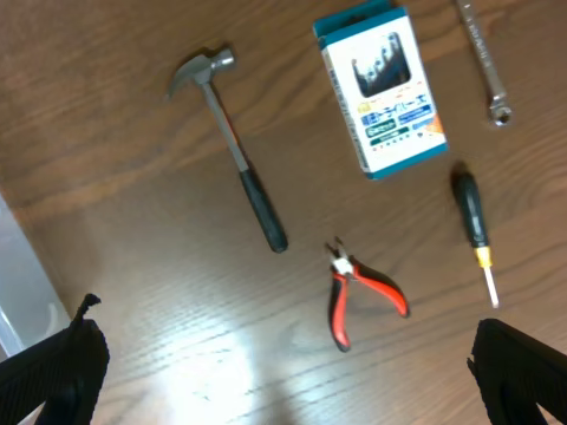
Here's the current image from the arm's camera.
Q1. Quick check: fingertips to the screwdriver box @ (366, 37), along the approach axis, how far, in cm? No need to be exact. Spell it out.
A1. twenty-eight centimetres

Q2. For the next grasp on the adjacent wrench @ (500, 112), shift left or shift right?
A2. right

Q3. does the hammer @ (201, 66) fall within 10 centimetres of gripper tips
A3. no

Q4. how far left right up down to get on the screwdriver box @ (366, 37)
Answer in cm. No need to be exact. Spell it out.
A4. right: seven centimetres and up: seven centimetres

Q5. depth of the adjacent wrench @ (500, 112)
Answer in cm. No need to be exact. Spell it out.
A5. thirty-seven centimetres

